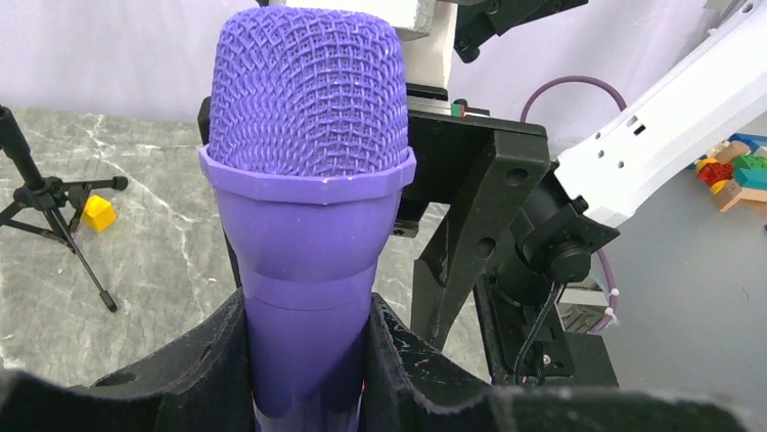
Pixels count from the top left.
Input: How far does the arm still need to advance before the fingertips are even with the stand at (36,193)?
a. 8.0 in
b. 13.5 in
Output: a.
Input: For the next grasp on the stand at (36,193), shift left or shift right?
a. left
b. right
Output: a.
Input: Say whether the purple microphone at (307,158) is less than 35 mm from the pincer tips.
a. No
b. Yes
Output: a.
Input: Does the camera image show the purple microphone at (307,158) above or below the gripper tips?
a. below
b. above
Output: b.
